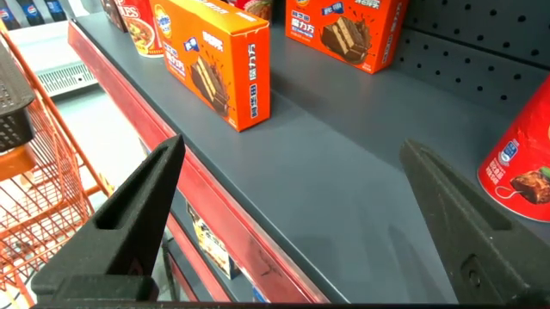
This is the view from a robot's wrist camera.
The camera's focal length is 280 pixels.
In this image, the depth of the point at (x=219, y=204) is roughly 26 cm.
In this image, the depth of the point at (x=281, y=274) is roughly 21 cm.
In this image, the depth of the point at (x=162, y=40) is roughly 35 cm.
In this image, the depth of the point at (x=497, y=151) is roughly 21 cm.
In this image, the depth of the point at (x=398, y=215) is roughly 22 cm.
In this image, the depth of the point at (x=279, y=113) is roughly 31 cm.
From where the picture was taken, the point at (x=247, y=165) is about 26 cm away.
